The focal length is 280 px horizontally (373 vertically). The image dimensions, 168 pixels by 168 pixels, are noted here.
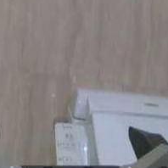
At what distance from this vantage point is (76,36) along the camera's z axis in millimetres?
1031

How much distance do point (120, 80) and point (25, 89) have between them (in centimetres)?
36.3

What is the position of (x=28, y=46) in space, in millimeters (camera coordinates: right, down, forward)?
(-209, -102, 992)

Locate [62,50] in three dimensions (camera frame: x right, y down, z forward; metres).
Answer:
(-0.087, -0.092, 1.022)

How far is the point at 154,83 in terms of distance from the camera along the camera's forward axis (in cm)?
110.1

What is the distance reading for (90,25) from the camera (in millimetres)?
1037

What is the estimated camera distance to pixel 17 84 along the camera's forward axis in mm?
990

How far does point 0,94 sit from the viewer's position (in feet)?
3.211

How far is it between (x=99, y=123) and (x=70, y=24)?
375 mm

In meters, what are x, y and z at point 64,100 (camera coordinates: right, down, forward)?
(-0.081, 0.047, 1.034)

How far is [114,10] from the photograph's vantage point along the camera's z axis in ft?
3.438

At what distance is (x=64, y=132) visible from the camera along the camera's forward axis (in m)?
0.797

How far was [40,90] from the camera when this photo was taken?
100.8 centimetres

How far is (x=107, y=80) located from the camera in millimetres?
1073
